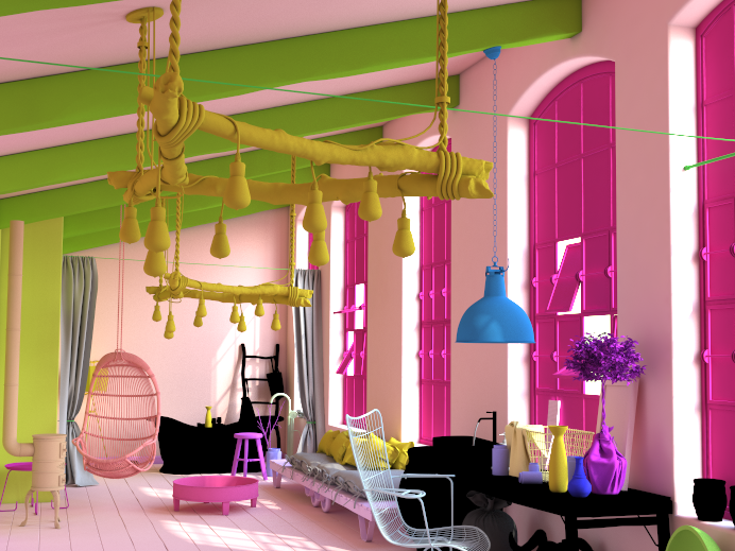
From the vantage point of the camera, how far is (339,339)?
12.1 meters

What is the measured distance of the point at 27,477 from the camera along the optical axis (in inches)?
388

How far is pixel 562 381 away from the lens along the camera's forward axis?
278 inches

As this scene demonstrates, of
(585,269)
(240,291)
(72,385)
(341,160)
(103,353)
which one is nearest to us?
(341,160)

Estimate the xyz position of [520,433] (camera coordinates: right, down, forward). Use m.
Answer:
(1.02, 1.05, 6.27)

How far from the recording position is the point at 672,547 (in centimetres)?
510

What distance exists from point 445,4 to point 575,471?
2736 mm

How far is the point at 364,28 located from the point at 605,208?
2.09 m

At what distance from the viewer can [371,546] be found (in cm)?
788

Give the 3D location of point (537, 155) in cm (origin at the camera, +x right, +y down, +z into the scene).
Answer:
(135, -95, 755)

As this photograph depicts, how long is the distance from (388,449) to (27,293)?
421cm

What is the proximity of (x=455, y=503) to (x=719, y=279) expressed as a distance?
2915mm

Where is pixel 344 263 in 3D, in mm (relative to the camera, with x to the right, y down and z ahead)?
(-299, -151, 12237)

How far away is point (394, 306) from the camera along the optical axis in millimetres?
9874

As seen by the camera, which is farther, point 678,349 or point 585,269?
point 585,269

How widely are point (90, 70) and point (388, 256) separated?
5087mm

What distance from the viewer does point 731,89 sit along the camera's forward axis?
17.9 ft

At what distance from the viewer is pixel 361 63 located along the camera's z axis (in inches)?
237

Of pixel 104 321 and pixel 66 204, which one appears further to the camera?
pixel 104 321

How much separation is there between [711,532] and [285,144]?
3.25 meters

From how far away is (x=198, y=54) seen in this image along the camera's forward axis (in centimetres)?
569

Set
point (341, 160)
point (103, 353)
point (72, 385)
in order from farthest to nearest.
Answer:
1. point (103, 353)
2. point (72, 385)
3. point (341, 160)

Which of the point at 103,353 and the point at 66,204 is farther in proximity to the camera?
the point at 103,353
